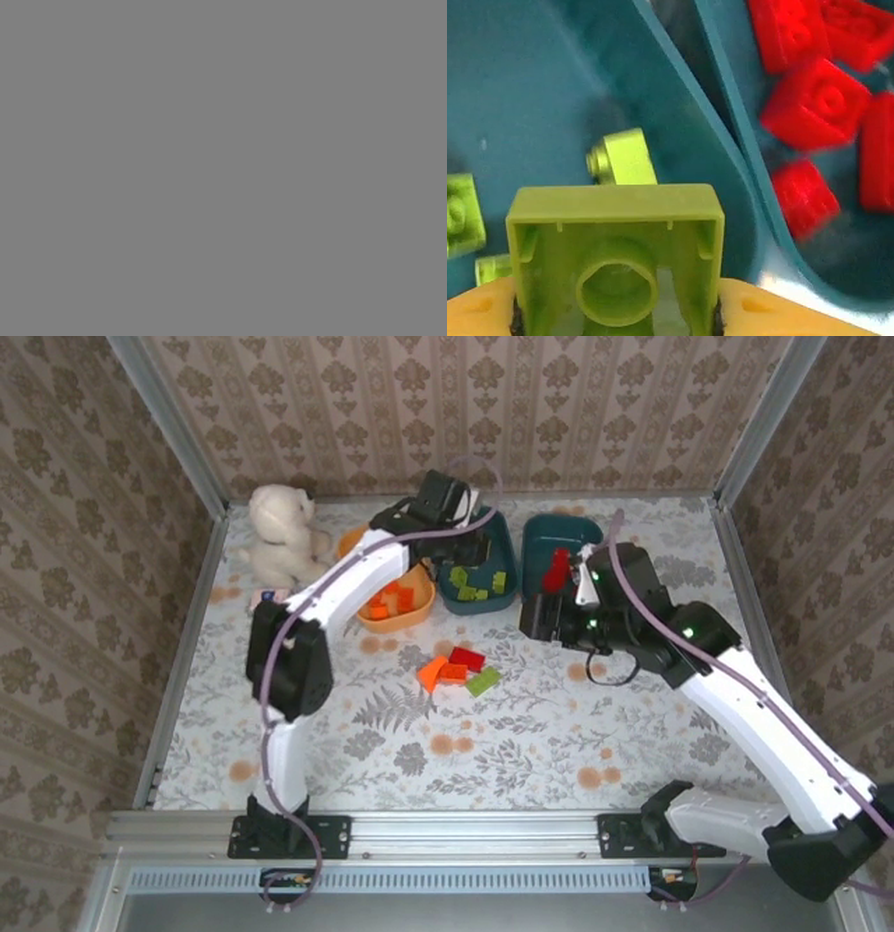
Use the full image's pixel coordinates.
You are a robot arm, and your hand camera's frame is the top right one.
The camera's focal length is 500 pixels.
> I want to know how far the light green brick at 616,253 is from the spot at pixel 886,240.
Roughly 25.6 cm.
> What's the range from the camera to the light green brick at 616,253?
Around 7.7 cm.
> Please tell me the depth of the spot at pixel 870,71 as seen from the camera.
It's about 31.9 cm away.
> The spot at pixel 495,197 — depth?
I'd say 23.4 cm.
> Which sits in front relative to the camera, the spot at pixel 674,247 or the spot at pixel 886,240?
The spot at pixel 674,247 is closer to the camera.
